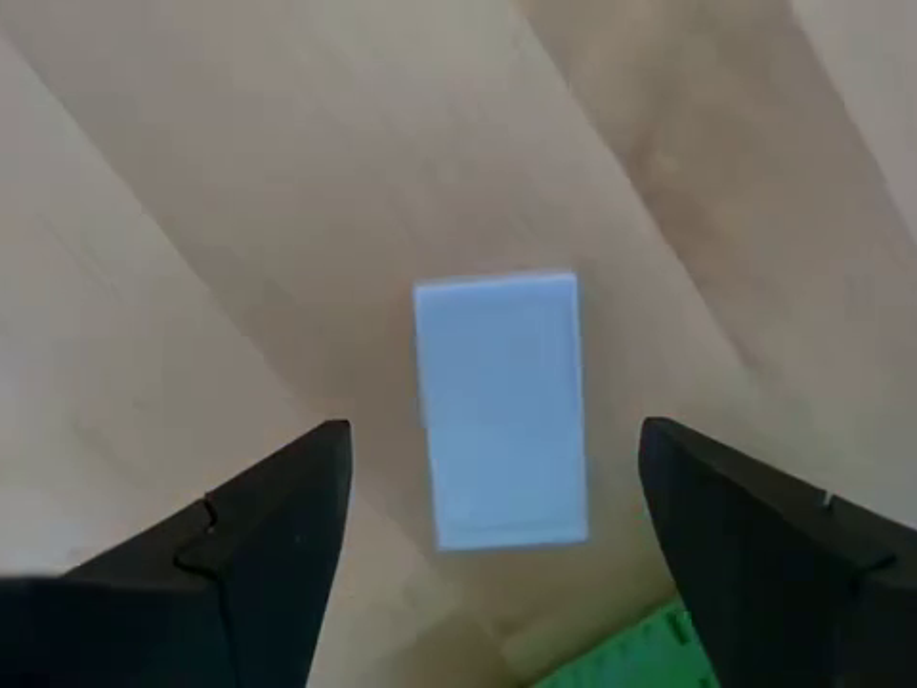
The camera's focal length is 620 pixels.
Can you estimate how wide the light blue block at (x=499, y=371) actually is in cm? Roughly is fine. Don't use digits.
three centimetres
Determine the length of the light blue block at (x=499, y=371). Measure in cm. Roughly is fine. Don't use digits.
six centimetres
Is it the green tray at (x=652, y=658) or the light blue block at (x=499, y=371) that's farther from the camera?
the green tray
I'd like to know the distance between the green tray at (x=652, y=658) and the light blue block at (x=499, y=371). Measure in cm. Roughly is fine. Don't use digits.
nine centimetres
